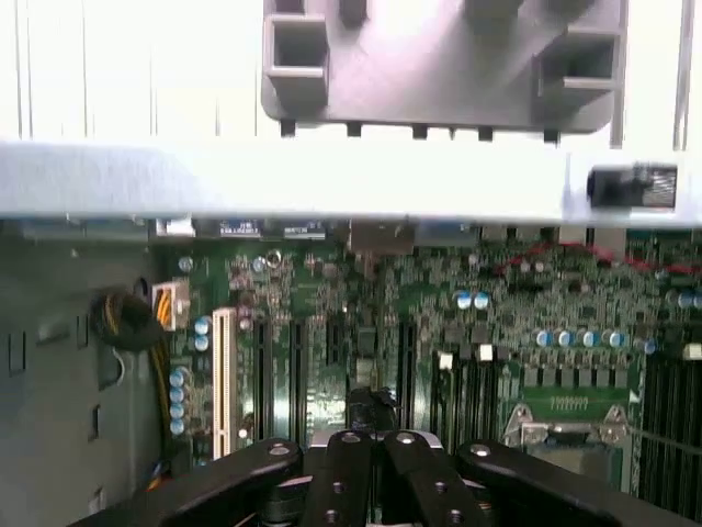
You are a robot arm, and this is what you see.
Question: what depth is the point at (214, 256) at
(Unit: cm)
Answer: About 24.4 centimetres.

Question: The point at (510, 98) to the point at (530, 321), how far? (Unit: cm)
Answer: Best guess: 13.2 centimetres.

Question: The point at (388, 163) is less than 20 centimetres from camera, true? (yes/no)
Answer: Yes

